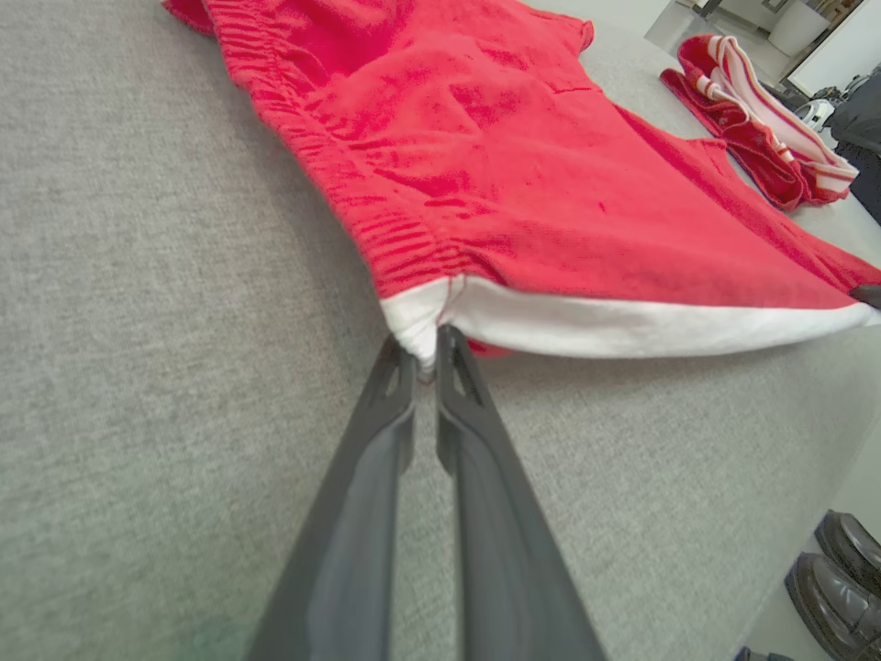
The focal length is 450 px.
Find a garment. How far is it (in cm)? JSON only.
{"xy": [797, 168], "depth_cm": 33.3}
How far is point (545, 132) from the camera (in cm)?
21.9
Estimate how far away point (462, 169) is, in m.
0.163
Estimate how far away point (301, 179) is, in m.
0.149
